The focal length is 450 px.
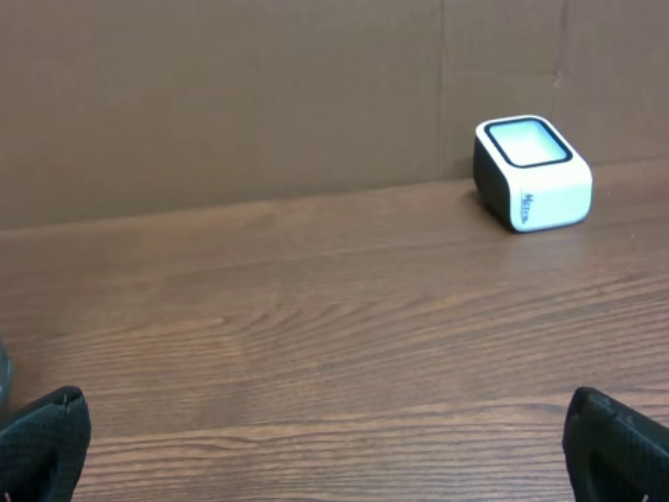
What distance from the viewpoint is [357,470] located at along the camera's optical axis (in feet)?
0.87

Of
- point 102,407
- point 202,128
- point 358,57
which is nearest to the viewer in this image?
point 102,407

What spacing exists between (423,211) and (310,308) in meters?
0.22

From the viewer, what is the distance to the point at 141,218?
24.07 inches

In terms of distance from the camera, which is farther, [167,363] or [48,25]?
[48,25]

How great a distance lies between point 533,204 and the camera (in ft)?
1.54

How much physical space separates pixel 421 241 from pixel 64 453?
0.43 m

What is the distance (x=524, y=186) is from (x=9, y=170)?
0.66 meters

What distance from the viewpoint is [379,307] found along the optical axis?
0.40 meters

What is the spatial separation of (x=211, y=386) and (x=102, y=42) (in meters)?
0.45

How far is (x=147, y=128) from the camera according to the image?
1.924 feet

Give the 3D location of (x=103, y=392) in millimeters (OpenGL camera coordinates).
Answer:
(-175, -108, -336)

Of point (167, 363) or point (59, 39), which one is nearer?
point (167, 363)

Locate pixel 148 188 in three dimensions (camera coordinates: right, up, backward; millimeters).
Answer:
(-262, 87, -628)

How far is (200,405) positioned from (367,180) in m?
0.40

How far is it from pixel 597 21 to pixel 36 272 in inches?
28.26

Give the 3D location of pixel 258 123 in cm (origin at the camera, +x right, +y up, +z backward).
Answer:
(-9.9, 16.6, -58.7)

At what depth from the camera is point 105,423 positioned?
1.016 feet

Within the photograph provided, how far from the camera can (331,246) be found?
500mm

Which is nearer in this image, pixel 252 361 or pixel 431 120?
pixel 252 361

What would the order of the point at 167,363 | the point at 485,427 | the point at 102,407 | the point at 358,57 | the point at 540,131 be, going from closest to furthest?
the point at 485,427 → the point at 102,407 → the point at 167,363 → the point at 540,131 → the point at 358,57

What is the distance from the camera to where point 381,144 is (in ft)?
1.99

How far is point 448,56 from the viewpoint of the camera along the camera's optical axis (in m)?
0.55
